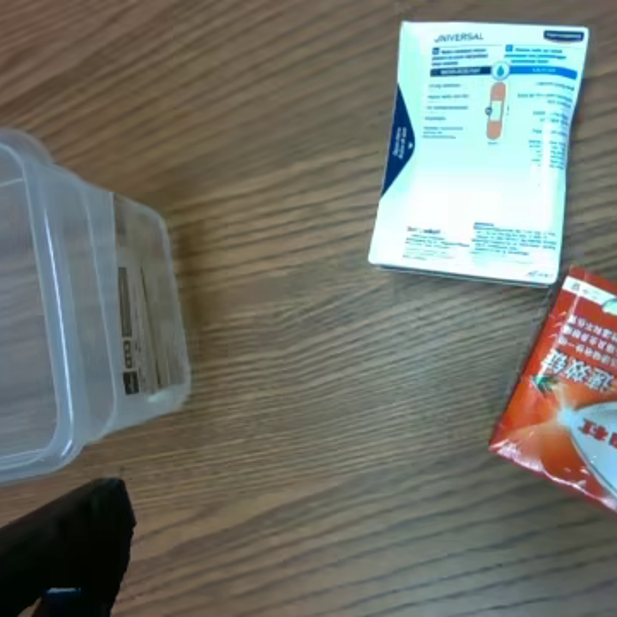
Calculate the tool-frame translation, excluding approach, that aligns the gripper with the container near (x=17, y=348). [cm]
left by 22.0 cm, then down by 8.7 cm
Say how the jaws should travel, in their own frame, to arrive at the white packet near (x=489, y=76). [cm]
right by 4.2 cm, then up by 6.2 cm, then forward by 18.3 cm
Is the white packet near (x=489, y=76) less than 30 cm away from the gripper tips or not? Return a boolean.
true
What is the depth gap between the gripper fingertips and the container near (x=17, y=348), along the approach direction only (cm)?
approx. 21.3 cm
